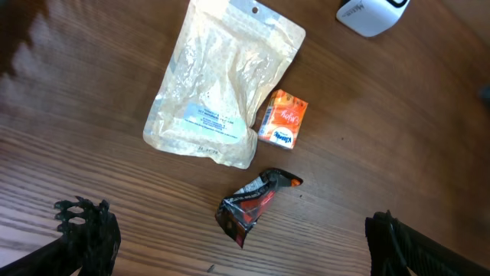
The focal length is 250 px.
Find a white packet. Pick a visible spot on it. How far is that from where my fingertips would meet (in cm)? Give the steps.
Where the fingertips would meet: at (243, 226), depth ≈ 9.5 cm
White packet: at (239, 41), depth ≈ 32.5 cm
Forward = object depth − fingertip depth = 32.5 − 9.5 = 23.0 cm
Right of the fingertips ≈ -0.8 cm
Down from the fingertips ≈ -16.0 cm
Straight-line distance = √(forward² + right² + down²) = √(23.0² + (-0.8)² + (-16.0)²) = 28.0 cm
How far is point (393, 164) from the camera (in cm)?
48.5
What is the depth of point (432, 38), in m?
0.512
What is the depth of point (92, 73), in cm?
28.7
